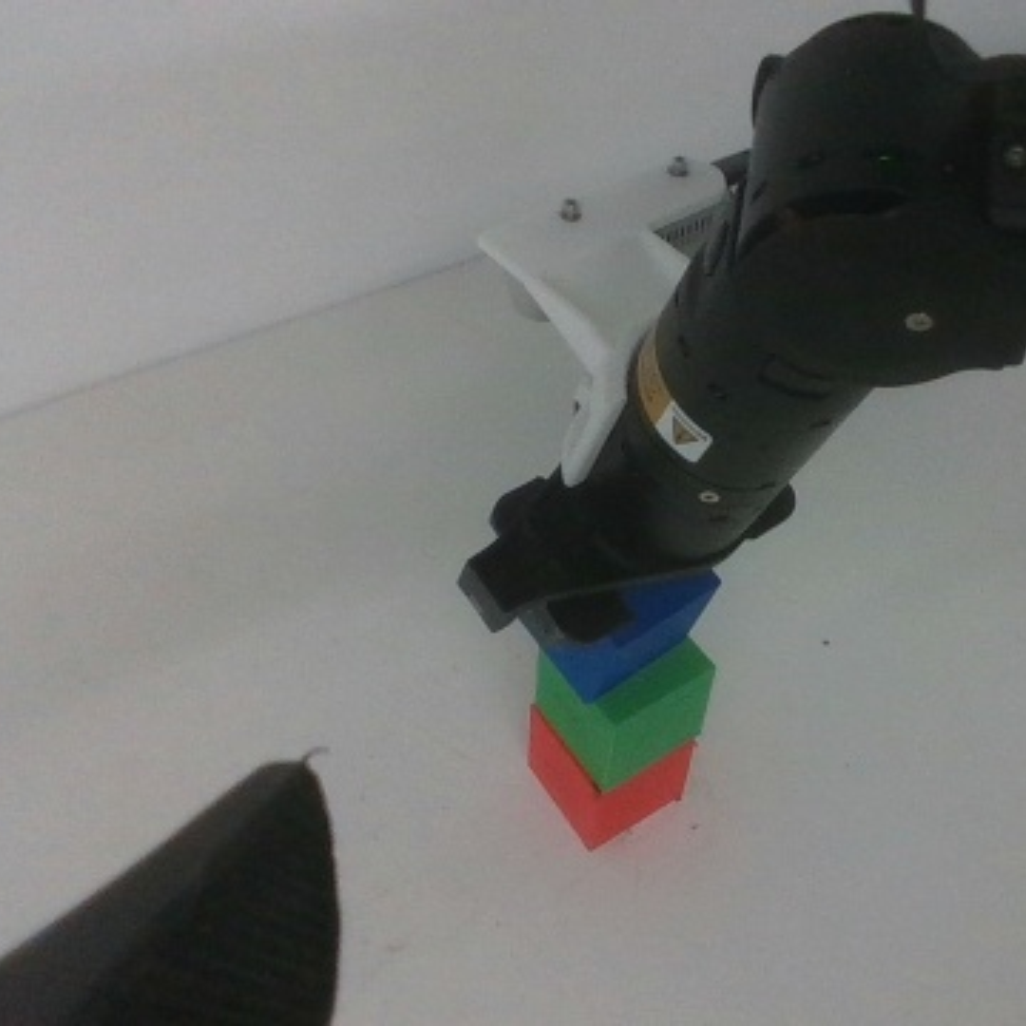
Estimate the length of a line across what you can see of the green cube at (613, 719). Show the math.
Actual size ≈ 6.2 cm
Edge pixels: (550, 726), (706, 710)
Apparent size = √((706 - 550)² + (726 - 710)²) = 157 px
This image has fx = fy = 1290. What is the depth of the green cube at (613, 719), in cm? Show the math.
Depth = focal length · actual size / apparent size = 1290 · 6.2 / 157 = 50.9 cm
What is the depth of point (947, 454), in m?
0.72
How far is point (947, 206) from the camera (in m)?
0.24
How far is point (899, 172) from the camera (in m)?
0.24
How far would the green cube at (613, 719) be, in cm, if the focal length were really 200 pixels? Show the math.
Depth = focal length · actual size / apparent size = 200 · 6.2 / 157 = 7.9 cm
